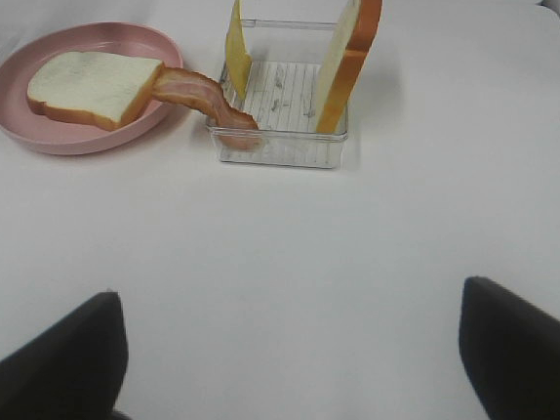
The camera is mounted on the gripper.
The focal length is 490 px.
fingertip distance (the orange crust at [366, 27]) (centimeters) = 33.5
